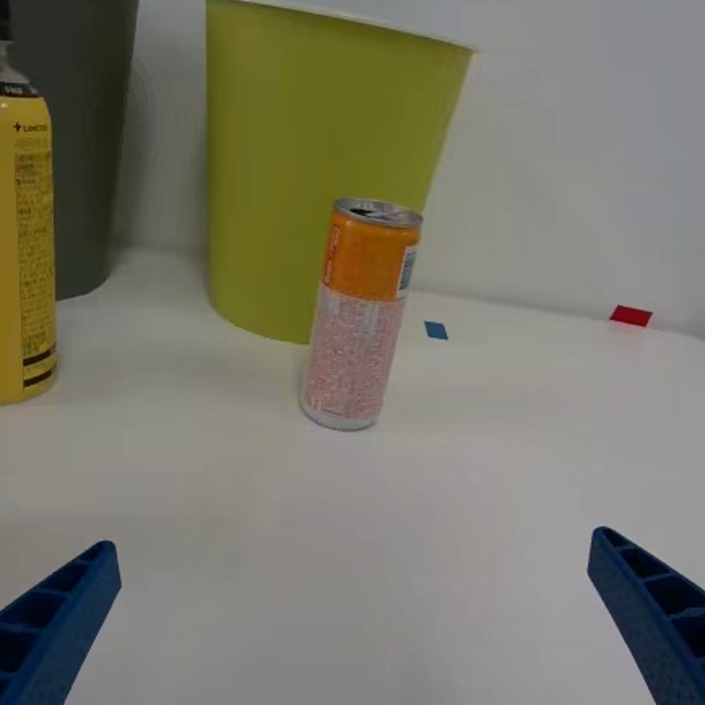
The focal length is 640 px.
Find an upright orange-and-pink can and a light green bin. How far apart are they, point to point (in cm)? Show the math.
Upright orange-and-pink can: at (359, 317), depth ~ 36.2 cm
Light green bin: at (317, 156), depth ~ 43.0 cm
Difference across the image ~ 11.8 cm
Depth difference = 43.0 - 36.2 = 6.8 cm
Total distance = sqrt(difference across the image**2 + depth difference**2) = sqrt(11.8**2 + 6.8**2) = 13.6 cm
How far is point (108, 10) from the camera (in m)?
0.419
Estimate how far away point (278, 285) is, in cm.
48.0
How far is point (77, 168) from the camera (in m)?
0.457
